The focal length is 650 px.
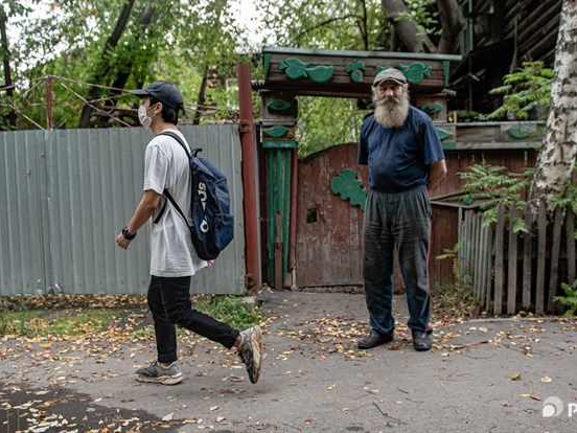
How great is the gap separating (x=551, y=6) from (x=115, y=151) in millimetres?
9032

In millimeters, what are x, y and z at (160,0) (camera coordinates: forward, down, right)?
(15334, -5075, -3006)

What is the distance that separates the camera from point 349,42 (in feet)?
53.6

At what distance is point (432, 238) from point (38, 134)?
4775 mm

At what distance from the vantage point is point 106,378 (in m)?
4.59

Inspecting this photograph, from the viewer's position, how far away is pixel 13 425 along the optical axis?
3.68m

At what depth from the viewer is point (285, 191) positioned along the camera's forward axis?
7929mm

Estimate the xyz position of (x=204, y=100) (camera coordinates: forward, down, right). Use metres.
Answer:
(21.54, -3.82, -2.78)

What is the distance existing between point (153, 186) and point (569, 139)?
415 centimetres

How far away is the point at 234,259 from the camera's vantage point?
7223 mm

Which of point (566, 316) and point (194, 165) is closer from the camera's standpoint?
point (194, 165)

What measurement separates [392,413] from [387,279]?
1677 millimetres

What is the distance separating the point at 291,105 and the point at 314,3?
317 inches

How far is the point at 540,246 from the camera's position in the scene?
19.8 ft

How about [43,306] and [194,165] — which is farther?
[43,306]

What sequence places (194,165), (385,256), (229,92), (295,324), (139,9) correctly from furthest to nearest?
(229,92) > (139,9) > (295,324) > (385,256) > (194,165)

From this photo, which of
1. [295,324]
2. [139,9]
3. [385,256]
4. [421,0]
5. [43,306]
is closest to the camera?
[385,256]

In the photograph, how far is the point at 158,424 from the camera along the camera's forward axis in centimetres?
357

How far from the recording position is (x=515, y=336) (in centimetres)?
530

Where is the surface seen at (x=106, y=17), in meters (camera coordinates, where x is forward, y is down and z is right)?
(17.06, -5.19, -4.75)

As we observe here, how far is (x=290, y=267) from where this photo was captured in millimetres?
8052

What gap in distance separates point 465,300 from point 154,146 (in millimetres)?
4058

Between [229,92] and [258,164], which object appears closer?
[258,164]
